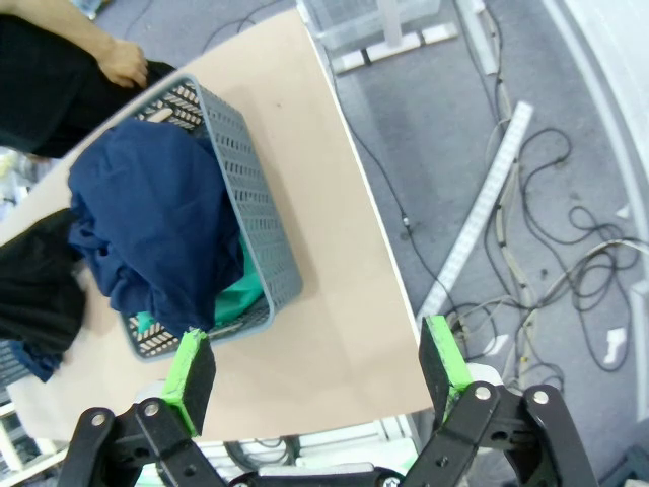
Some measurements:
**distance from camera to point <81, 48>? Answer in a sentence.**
The camera is 0.573 metres from point <81, 48>.

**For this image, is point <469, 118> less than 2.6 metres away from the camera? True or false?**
true

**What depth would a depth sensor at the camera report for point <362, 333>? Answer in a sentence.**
It's 0.473 metres away.

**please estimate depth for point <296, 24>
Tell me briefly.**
Roughly 0.457 metres.

